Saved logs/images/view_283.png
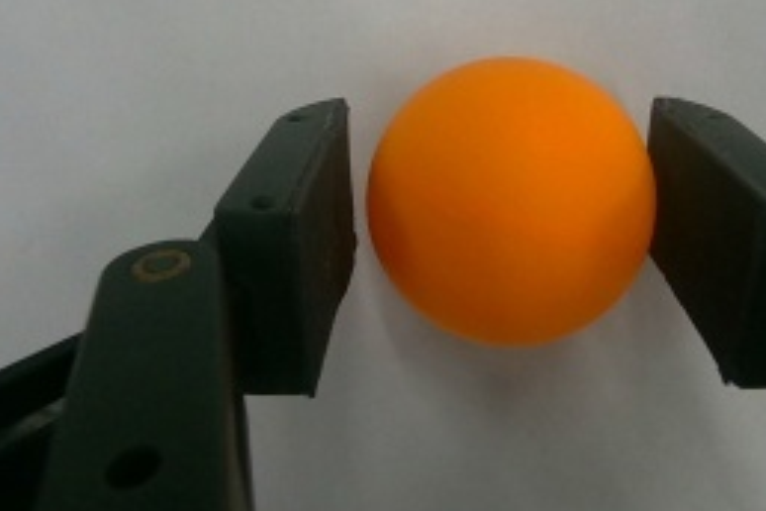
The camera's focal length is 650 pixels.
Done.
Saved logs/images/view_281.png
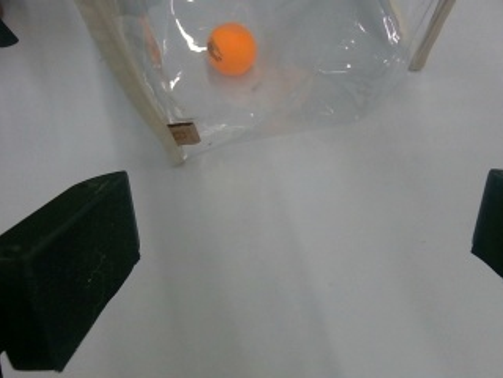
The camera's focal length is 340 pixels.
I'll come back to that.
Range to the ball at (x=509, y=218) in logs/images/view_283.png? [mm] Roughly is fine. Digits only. 78
